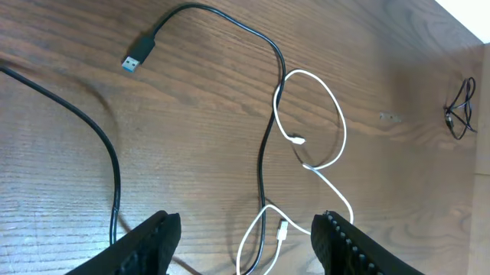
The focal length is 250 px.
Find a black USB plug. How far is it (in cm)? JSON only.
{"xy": [142, 48], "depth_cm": 25.1}
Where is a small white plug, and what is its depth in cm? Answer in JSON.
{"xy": [283, 228], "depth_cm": 35.9}
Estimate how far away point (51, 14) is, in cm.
21.4
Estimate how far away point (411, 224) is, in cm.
56.3
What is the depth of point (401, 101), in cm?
52.4
